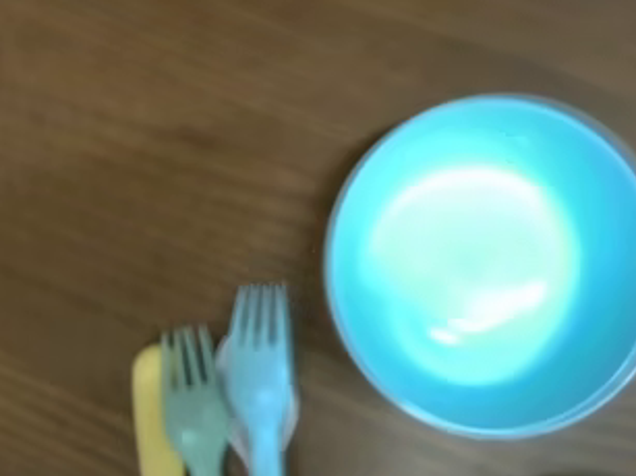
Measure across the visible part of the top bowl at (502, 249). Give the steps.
True size: about 12.2 cm
Edge pixels: (499, 96), (499, 437)
Size in pixels = 437 - 96 = 341 px
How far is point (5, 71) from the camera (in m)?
0.287
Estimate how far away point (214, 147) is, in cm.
28.6
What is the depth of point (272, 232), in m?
0.285
